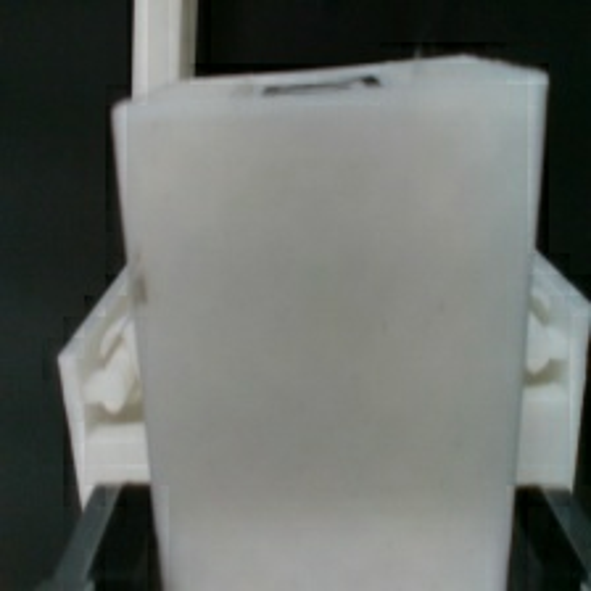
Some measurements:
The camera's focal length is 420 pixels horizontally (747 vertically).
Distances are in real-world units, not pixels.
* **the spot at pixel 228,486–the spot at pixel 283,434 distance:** 1 cm
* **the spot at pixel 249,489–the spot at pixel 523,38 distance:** 19 cm
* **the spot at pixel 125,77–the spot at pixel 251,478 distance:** 17 cm
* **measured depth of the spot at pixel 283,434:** 7 cm
